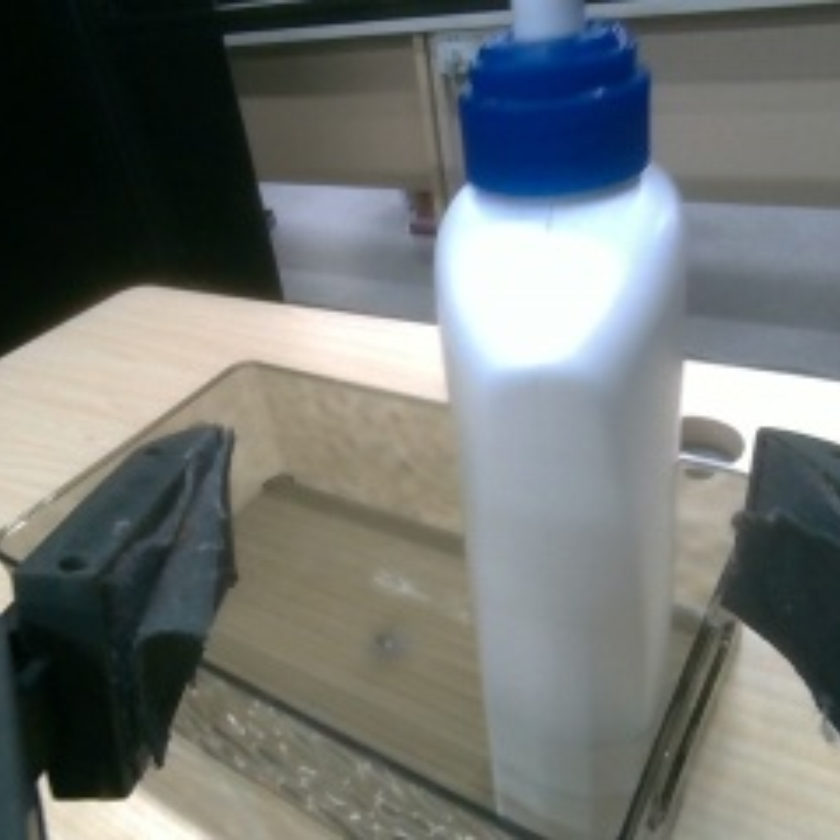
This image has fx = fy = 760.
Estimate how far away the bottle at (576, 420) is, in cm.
14.1
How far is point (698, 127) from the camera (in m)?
1.495
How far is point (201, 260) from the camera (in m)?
1.627
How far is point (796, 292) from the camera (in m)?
1.940
